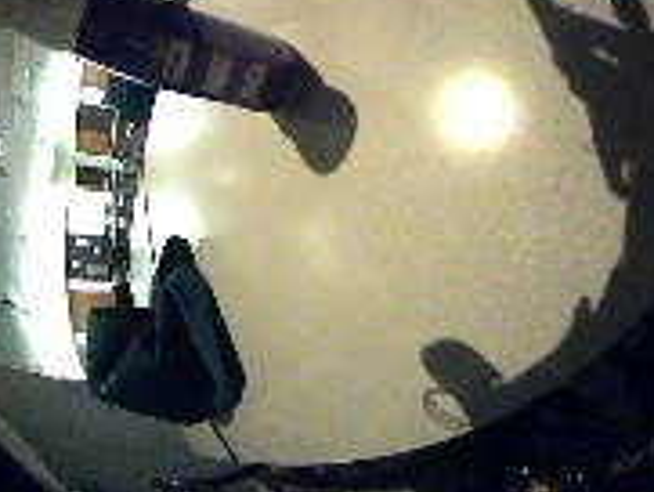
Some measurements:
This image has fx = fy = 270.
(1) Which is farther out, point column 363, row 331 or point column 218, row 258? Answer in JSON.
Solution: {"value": "point column 218, row 258"}
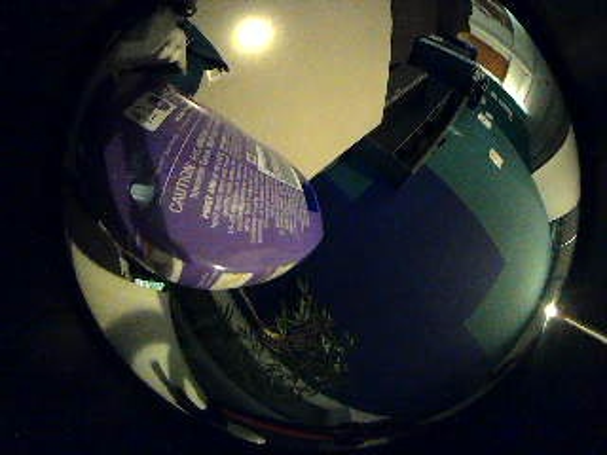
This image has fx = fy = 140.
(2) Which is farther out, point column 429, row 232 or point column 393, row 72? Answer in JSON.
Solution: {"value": "point column 393, row 72"}
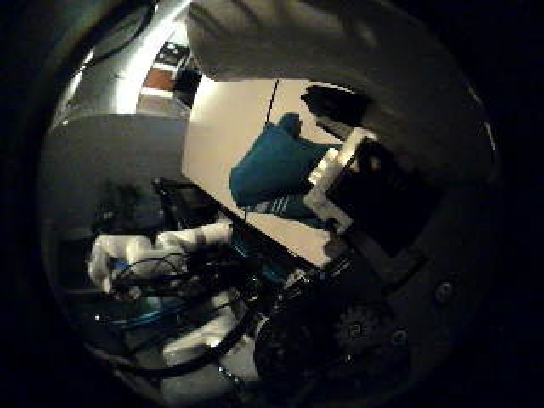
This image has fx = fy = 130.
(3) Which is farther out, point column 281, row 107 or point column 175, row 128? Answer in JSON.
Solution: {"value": "point column 175, row 128"}
